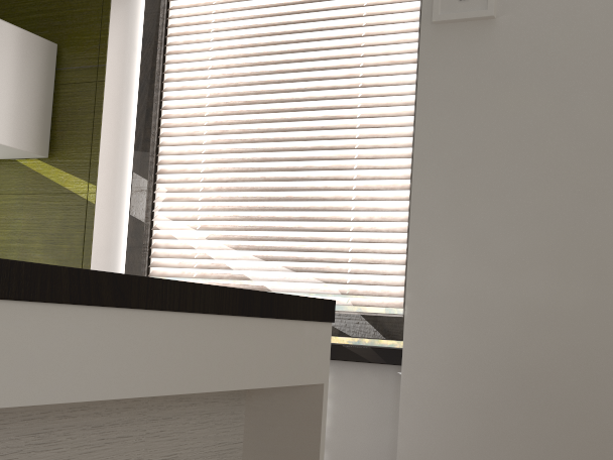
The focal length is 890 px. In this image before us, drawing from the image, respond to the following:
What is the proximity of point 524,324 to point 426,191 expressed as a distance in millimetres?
472

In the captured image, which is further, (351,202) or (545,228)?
(351,202)

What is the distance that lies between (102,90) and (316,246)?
992mm

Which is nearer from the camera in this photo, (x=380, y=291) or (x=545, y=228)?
(x=545, y=228)

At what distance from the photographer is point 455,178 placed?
8.34ft

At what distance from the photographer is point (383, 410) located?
8.76ft

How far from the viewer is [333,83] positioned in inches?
512

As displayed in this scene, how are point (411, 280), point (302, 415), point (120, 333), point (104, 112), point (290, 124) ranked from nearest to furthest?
point (120, 333) → point (302, 415) → point (411, 280) → point (104, 112) → point (290, 124)

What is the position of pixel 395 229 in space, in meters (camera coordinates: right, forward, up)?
(0.29, 2.93, 0.00)

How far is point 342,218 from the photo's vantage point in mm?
3020

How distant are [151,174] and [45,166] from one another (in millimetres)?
400

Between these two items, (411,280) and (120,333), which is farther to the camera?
(411,280)

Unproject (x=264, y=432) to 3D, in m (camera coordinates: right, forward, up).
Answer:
(-0.10, 2.11, -0.48)

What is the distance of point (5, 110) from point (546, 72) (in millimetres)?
1851

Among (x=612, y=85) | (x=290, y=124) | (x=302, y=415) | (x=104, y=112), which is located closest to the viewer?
(x=302, y=415)

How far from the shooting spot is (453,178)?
2.55 m

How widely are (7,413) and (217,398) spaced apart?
65 cm

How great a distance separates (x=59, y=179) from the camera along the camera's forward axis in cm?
334

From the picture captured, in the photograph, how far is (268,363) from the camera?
182 cm

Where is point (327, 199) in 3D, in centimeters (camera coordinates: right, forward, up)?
(7, 305, 10)

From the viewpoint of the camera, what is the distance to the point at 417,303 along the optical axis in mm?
2546

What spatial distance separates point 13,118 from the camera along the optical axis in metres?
3.20

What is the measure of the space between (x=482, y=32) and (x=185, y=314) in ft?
4.68
